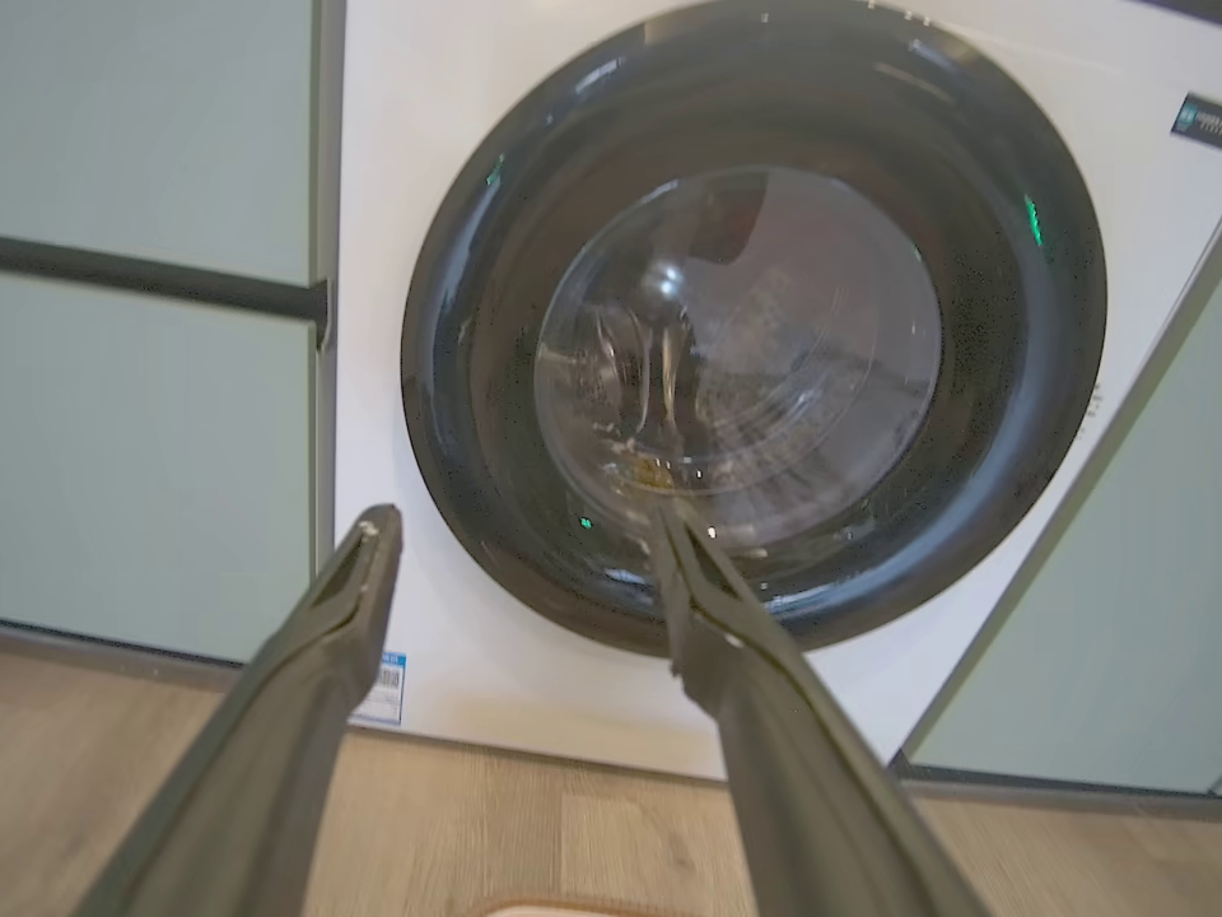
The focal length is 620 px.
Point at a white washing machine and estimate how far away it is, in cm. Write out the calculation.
Pixel: (774, 246)
Opposite edges: (336, 388), (1128, 388)
Apparent span = 1128 - 336 = 792 px
Physical span: about 60.5 cm
Depth = focal length * physical span / apparent span = 620 * 60.5 / 792 = 47.4 cm
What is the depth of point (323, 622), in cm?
7.9
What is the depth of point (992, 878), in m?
0.657
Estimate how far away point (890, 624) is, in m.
0.559
